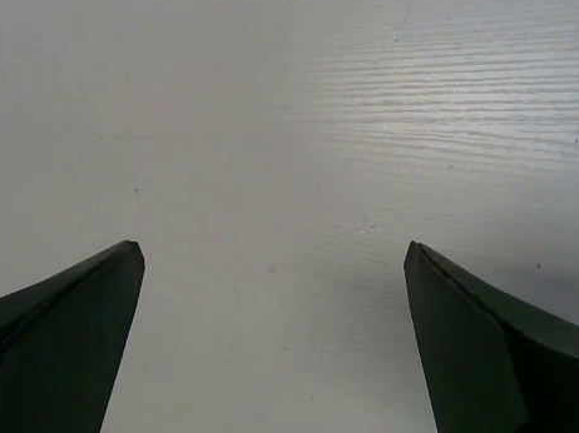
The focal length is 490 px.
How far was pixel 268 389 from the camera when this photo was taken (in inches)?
13.23

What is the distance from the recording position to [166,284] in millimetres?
370

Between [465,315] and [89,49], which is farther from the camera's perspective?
[89,49]

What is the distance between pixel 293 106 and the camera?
0.310m

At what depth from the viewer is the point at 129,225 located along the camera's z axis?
38.2 centimetres

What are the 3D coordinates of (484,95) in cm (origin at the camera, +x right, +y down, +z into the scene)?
(10.4, -6.5, 25.8)

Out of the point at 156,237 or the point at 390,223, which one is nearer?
the point at 390,223

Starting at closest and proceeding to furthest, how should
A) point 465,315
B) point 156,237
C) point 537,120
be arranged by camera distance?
1. point 465,315
2. point 537,120
3. point 156,237

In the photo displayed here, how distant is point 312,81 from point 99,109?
0.186 m

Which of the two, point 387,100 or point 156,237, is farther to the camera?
point 156,237

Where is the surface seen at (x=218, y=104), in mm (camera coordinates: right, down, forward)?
(-49, -77, 335)

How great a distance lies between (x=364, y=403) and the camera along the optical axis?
0.305m

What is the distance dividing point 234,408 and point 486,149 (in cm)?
24.1

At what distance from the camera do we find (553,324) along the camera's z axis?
3.44 inches

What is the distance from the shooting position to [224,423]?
35.5cm

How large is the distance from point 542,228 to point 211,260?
0.211 m

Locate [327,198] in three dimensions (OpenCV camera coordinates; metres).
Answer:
(0.024, -0.011, 0.304)

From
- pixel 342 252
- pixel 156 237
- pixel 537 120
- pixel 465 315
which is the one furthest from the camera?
pixel 156 237

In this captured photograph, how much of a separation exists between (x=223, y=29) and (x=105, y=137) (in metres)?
0.133

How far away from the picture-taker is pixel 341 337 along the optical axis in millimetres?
308

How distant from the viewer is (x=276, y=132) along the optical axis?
12.47 inches

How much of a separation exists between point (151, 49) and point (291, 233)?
0.573ft

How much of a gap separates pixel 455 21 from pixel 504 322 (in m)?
0.221
